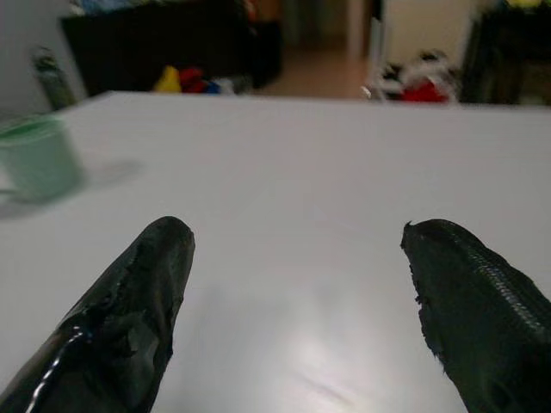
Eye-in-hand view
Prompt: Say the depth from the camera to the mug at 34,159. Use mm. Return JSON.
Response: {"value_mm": 396}

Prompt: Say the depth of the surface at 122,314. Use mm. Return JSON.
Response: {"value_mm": 64}

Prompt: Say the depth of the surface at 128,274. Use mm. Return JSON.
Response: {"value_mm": 69}

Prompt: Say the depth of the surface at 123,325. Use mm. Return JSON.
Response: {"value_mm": 63}

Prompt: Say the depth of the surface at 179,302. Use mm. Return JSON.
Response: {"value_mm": 91}

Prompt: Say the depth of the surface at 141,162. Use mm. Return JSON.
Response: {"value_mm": 467}

